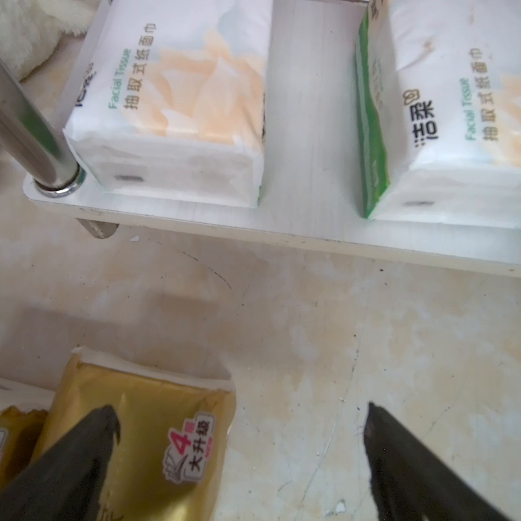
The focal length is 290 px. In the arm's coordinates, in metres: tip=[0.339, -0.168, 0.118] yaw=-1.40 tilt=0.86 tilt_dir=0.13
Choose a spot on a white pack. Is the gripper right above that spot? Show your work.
White pack: at (163, 131)
Where the gripper would land: (231, 411)
Gap right in the picture ≈ -0.031 m
Gap up in the picture ≈ 0.104 m
Picture right, in the arm's axes = (cos(yaw), sin(yaw)) = (cos(-1.40), sin(-1.40)) = (0.170, -0.985)
Picture up, in the arm's axes = (-sin(yaw), cos(yaw)) = (0.985, 0.170)
Move = gap right × picture right + gap up × picture up = -0.031 × (0.170, -0.985) + 0.104 × (0.985, 0.170) = (0.097, 0.048) m
Target = tip + move = (0.339, -0.168) + (0.097, 0.048) = (0.436, -0.120) m
Distance to move = √(0.097² + 0.048²) = 0.108 m
Lined up (within 0.02 m)? 0.108 ≥ 0.02, so no
